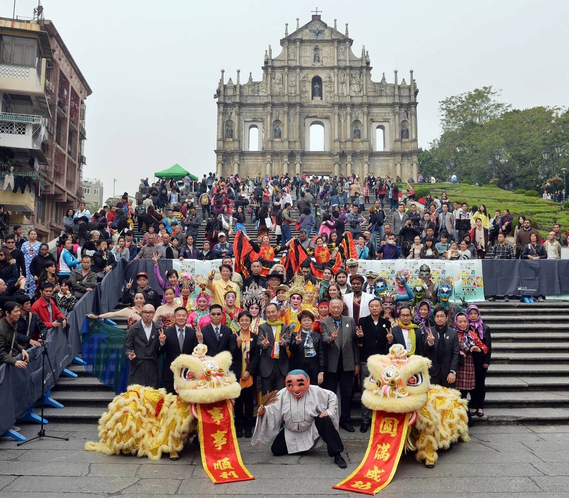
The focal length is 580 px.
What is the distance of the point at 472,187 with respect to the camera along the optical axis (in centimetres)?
3822

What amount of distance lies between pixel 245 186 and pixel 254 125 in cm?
1826

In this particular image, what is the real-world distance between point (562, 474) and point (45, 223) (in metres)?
33.1

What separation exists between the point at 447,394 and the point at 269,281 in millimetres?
3584

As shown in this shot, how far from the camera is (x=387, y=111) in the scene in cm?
5197

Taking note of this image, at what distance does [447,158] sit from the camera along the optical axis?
185ft

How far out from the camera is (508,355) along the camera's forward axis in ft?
33.6

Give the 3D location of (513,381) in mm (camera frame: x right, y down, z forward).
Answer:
(3657, 2125, 9203)

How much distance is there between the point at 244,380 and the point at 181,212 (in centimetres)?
1416

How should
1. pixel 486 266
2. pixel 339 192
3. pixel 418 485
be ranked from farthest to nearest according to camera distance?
pixel 339 192, pixel 486 266, pixel 418 485

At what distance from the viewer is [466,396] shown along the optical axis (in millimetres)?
8188

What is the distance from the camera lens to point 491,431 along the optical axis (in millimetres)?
7742

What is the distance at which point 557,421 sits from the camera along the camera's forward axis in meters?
8.02

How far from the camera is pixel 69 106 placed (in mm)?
38875

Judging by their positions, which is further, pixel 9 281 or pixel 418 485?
pixel 9 281

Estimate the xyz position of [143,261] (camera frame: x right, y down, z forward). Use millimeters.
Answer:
(-3103, 277, 12711)

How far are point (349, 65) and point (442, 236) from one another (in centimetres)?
4144

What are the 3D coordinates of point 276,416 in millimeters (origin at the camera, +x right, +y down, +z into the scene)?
(-102, 2021, 6949)

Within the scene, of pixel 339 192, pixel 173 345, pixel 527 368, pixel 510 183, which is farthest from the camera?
pixel 510 183

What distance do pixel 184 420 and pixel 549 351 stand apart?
7150 millimetres

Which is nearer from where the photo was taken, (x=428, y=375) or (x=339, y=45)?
(x=428, y=375)

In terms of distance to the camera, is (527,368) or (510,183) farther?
(510,183)

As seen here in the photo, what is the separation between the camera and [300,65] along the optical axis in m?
52.6
